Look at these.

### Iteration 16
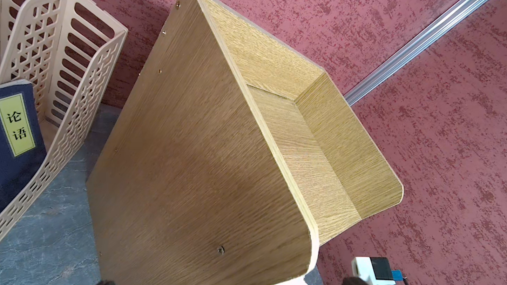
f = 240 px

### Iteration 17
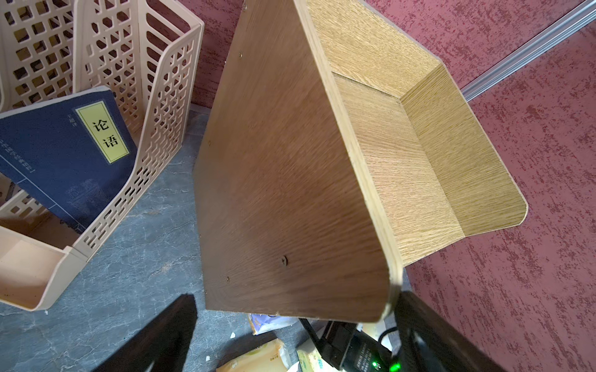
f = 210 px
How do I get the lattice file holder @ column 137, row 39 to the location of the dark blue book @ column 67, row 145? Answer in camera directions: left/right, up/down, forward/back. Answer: 2.7 inches to the left / 5.7 inches down / 1.1 inches back.
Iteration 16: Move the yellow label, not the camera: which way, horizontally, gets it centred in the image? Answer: Right.
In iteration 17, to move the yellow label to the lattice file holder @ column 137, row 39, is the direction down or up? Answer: Up.
